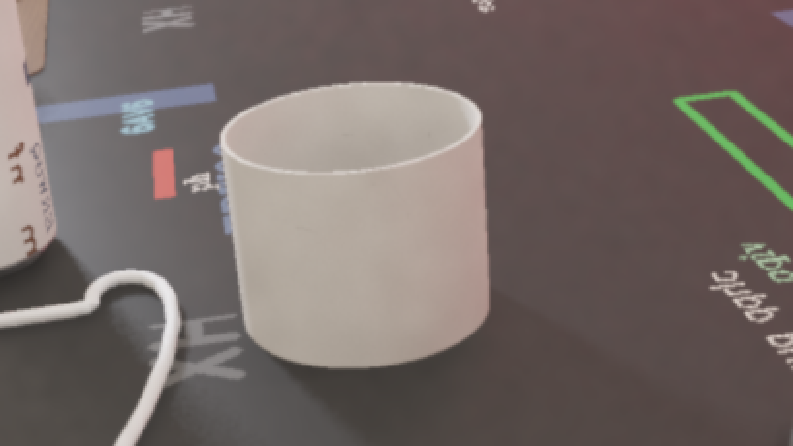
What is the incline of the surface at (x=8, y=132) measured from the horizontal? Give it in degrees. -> 90 degrees.
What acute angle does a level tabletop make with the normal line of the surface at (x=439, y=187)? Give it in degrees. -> 0 degrees.
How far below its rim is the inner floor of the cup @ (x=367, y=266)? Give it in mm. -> 47 mm.
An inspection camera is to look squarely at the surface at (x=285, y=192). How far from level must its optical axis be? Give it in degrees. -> 0 degrees.
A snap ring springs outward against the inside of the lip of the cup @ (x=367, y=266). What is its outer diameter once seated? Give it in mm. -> 65 mm.
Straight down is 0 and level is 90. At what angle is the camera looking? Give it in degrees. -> 67 degrees.
